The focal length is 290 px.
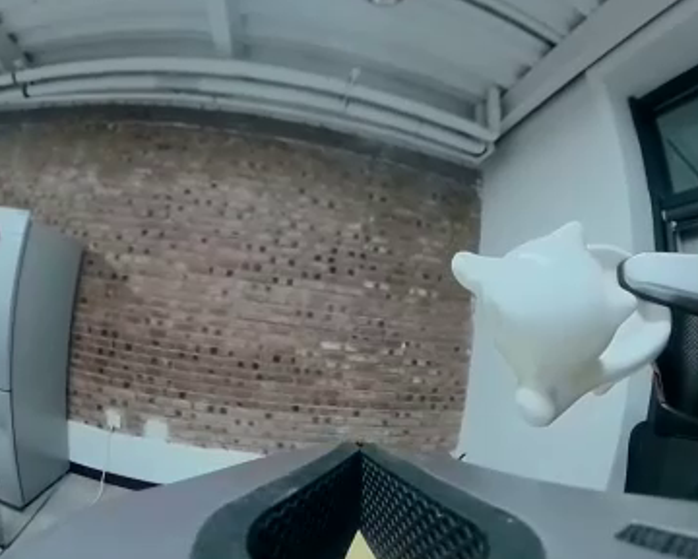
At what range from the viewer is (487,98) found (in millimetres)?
1678

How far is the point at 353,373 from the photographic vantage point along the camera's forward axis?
167.3 cm

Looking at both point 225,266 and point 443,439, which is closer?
point 225,266

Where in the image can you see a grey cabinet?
(12,354)

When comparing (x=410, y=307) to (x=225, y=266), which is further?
(x=410, y=307)

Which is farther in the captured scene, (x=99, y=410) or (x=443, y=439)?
(x=443, y=439)

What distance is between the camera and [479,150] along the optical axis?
1744 mm

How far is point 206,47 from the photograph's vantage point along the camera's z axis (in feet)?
4.938

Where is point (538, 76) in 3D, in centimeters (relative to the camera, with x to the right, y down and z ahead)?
(108.2, -119.9, 134.9)

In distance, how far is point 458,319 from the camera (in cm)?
186.8

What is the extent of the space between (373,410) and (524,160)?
1.820m

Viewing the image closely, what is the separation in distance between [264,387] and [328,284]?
2.293 feet

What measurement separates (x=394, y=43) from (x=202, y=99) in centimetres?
117.9

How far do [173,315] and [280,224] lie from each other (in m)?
0.804

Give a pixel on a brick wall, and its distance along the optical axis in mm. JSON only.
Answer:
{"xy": [256, 295], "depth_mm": 1612}

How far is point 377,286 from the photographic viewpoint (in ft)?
5.820

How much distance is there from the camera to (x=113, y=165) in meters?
1.506

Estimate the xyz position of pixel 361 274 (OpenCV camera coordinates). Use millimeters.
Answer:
(76, -30, 1763)

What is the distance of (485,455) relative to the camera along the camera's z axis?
4.900 feet
